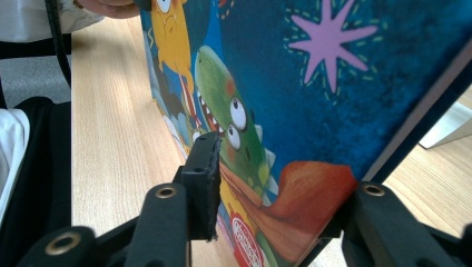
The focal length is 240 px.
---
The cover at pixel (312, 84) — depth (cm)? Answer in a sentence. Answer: The scene depth at the cover at pixel (312, 84) is 6.0 cm.
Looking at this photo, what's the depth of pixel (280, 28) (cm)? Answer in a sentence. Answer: Seen from the camera, pixel (280, 28) lies at a depth of 6.4 cm.
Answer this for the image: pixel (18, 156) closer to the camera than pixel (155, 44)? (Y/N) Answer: N
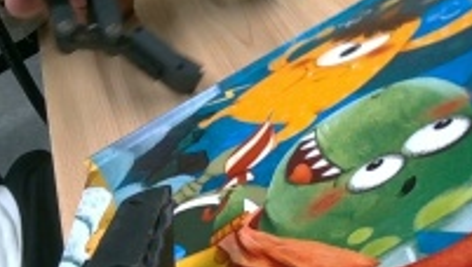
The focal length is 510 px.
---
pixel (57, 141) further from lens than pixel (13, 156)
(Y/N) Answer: N
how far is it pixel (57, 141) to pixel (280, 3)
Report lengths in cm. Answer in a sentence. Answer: The direct distance between pixel (57, 141) and pixel (280, 3) works out to 14.9 cm.
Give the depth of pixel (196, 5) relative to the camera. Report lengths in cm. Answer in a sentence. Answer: Pixel (196, 5) sits 33.3 cm from the camera.
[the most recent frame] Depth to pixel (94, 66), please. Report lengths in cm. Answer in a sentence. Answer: Pixel (94, 66) appears at a camera distance of 32.9 cm.
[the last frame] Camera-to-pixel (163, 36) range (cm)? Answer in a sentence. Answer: The picture puts pixel (163, 36) at a depth of 32.4 cm.
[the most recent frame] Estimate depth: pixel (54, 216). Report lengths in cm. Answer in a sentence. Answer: Looking through the camera, pixel (54, 216) is about 33.7 cm away.
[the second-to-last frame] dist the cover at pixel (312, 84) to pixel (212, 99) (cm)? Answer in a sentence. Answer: Measured in 3D, the distance from the cover at pixel (312, 84) to pixel (212, 99) is 6.7 cm.
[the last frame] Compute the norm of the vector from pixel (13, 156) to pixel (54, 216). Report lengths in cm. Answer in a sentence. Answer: Pixel (54, 216) lies at a distance from pixel (13, 156) of about 115.1 cm.
